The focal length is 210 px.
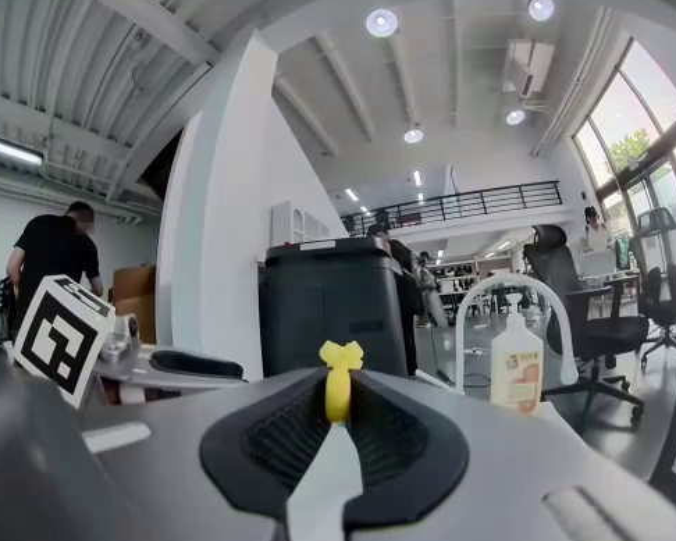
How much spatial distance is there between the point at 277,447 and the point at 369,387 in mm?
44

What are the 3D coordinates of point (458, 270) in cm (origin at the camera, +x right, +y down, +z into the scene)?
(342.5, 1.5, 547.9)

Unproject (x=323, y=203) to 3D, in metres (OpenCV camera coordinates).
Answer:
(-0.253, -1.148, 3.490)

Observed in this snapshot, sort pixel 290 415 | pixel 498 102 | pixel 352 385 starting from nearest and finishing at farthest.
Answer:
1. pixel 290 415
2. pixel 352 385
3. pixel 498 102

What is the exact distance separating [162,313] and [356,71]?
568.1cm

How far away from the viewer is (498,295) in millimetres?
4256

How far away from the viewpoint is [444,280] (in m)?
5.26

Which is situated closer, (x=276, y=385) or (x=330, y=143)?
(x=276, y=385)

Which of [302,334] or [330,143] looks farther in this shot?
[330,143]

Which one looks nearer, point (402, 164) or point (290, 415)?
point (290, 415)

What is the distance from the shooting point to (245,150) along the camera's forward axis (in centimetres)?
74.6

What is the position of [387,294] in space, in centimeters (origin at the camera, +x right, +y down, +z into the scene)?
(18.3, 8.8, 76.3)

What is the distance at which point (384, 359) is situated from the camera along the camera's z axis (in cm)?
70.9

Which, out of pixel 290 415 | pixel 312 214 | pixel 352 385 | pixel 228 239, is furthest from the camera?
pixel 312 214

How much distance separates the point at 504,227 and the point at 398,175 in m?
3.38

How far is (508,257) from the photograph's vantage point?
16.236 ft

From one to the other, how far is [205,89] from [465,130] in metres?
6.41

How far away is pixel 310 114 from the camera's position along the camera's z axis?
193.00 inches

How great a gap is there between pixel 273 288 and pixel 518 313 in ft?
2.58

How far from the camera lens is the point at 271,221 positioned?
7.235 feet

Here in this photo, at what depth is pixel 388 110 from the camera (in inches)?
189.08

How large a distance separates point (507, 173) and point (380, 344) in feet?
21.46

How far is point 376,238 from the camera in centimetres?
73.9
